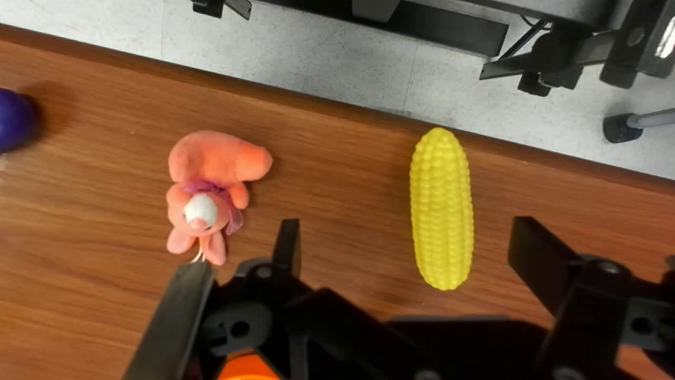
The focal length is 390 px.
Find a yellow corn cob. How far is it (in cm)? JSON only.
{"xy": [442, 211], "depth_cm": 20.0}
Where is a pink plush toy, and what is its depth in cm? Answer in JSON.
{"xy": [210, 158], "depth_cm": 21.2}
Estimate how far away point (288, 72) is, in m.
1.001
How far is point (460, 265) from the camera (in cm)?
20.8
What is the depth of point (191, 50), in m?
1.003
